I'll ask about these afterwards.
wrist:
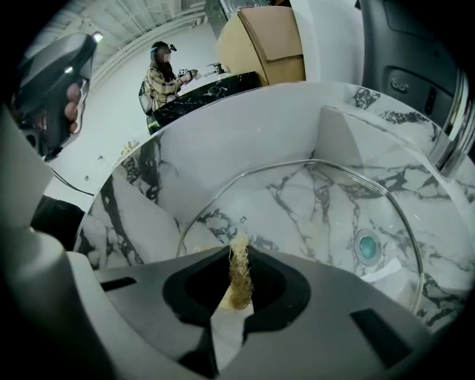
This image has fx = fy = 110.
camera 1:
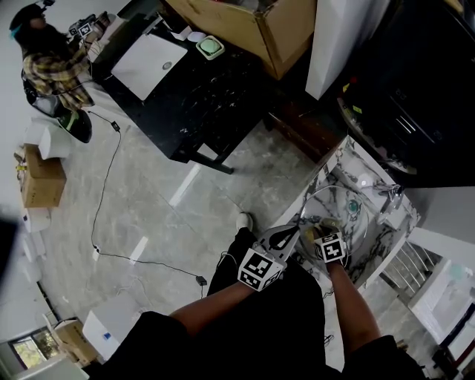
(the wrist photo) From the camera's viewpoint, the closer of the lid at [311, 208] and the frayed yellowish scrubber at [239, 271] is the frayed yellowish scrubber.
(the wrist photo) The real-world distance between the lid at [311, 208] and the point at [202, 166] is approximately 18.7 cm.
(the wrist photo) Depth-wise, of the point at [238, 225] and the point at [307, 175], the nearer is the point at [238, 225].
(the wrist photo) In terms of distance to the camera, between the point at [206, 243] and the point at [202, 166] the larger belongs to the point at [206, 243].
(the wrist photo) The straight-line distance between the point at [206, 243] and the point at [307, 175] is 24.0 cm.
